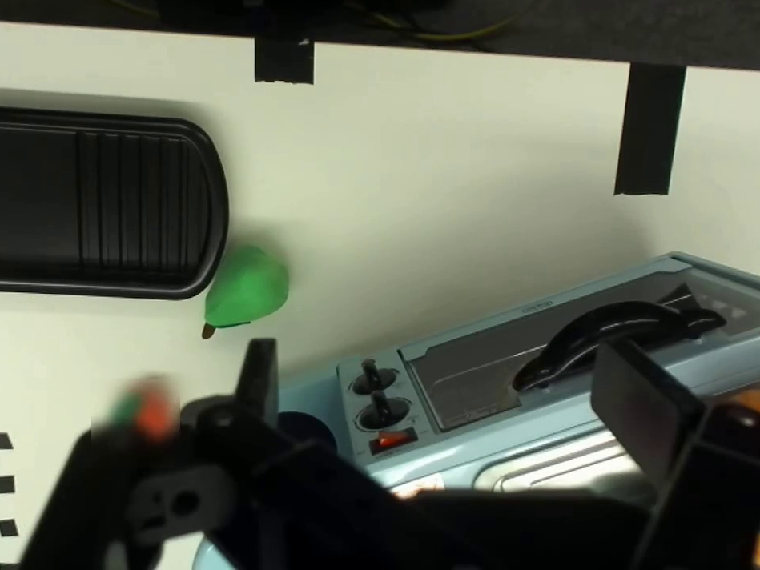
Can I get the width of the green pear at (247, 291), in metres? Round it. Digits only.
0.06
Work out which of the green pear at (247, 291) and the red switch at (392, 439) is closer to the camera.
red switch
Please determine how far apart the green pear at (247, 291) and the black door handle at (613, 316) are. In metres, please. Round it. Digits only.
0.27
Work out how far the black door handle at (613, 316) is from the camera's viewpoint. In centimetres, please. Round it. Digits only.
37
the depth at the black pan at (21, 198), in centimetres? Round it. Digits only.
51
